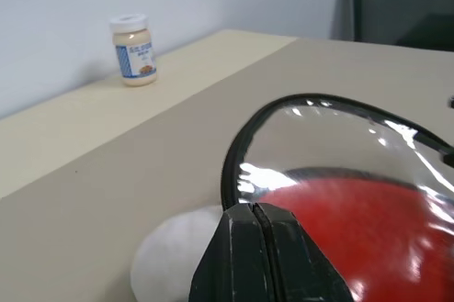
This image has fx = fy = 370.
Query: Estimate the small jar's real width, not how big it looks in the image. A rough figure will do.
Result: Measured across, the small jar comes to 5 cm.
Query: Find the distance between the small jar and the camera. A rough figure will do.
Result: The small jar lies at roughly 55 cm from the camera.
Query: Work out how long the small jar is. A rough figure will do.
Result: The estimated length of the small jar is 11 cm.
